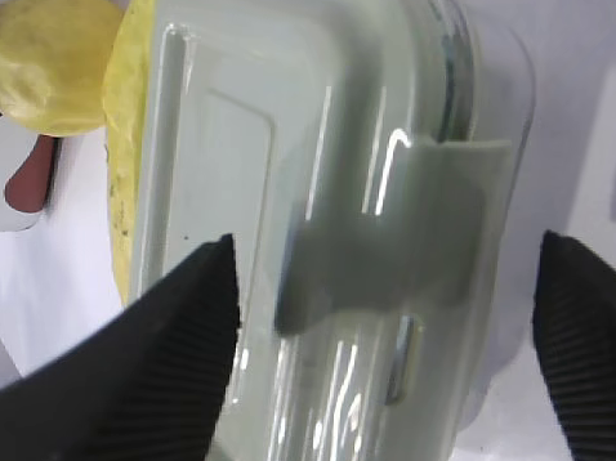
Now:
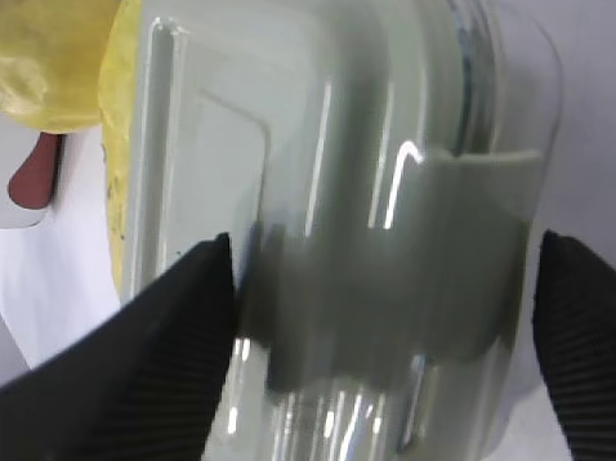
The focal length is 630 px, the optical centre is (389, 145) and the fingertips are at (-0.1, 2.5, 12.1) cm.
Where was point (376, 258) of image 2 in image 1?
[370, 230]
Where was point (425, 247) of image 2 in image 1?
[413, 219]
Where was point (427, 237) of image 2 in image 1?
[414, 210]
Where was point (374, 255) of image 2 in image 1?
[368, 227]
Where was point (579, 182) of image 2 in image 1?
[551, 170]
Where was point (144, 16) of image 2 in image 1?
[157, 22]
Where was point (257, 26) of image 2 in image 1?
[263, 30]
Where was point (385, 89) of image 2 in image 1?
[379, 85]
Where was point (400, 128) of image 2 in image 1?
[391, 118]
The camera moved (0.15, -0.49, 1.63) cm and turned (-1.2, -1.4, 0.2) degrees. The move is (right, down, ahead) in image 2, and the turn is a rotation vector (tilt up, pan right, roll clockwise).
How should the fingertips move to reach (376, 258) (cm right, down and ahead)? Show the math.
In image 1: (370, 230)
Lens distortion: small
Without the rotation = (370, 230) rotated by (1.2, 1.4, -0.2) degrees = (386, 217)
Disparity in y = 217 - 258 = -41 px
Pixels from centre = 217 - 145 = 72 px
Depth = (focal length * move down - pixels from centre * move ahead) / disparity = (630 * (-0.49) - 72 * 1.63) / (-41) = (-308.7 - 117.36) / (-41) = -426.06 / (-41) = 10.4 cm
Right of the camera = (x - centre x) * depth / focal length = (376 - 389) * 10.4 / 630 = -0.2 cm
Down from the camera = (y - centre y) * depth / focal length = (258 - 145) * 10.4 / 630 = 1.9 cm
From the fingertips = (right, down, depth) - fingertips = (-0.2, 1.9, 10.4) - (-0.1, 2.5, 12.1) = (-0.1, -0.6, -1.7) cm
Would the fingertips close on that exact spot? maybe
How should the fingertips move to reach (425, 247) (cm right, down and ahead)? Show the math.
In image 1: (413, 219)
Lens distortion: small
Without the rotation = (413, 219) rotated by (1.2, 1.4, -0.2) degrees = (429, 206)
Disparity in y = 206 - 247 = -41 px
Pixels from centre = 206 - 145 = 61 px
Depth = (focal length * move down - pixels from centre * move ahead) / disparity = (630 * (-0.49) - 61 * 1.63) / (-41) = (-308.7 - 99.43) / (-41) = -408.13 / (-41) = 10.0 cm
Right of the camera = (x - centre x) * depth / focal length = (425 - 389) * 10.0 / 630 = 0.6 cm
Down from the camera = (y - centre y) * depth / focal length = (247 - 145) * 10.0 / 630 = 1.6 cm
From the fingertips = (right, down, depth) - fingertips = (0.6, 1.6, 10.0) - (-0.1, 2.5, 12.1) = (0.7, -0.9, -2.1) cm
Would the fingertips close on that exact spot? maybe
